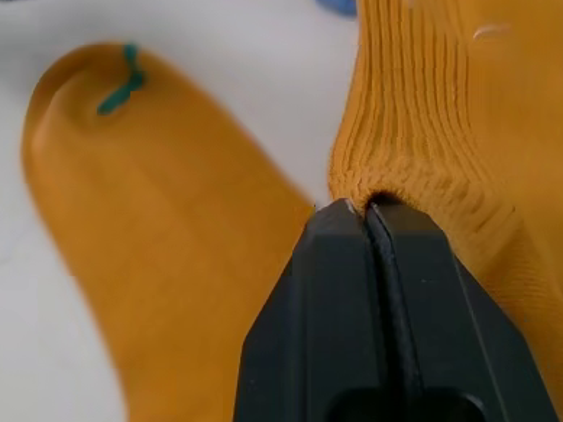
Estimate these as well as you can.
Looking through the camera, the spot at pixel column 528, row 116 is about 157 mm away.
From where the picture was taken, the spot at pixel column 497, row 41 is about 167 mm away.
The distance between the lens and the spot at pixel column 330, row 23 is 221 mm.
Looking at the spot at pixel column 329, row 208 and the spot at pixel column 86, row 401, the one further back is the spot at pixel column 86, row 401.
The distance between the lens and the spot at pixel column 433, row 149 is 129 mm.
